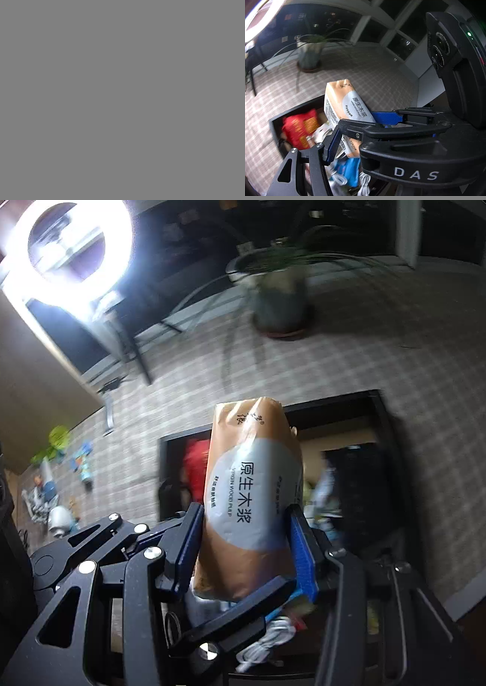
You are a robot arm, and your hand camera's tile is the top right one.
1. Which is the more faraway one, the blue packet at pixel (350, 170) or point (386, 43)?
point (386, 43)
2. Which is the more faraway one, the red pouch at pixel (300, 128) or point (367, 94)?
point (367, 94)
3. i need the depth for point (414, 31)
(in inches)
37.3 in
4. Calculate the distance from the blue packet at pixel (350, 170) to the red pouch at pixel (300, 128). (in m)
0.167 m
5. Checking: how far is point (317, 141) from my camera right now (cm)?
18.7 cm
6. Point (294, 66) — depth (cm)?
33.6 cm
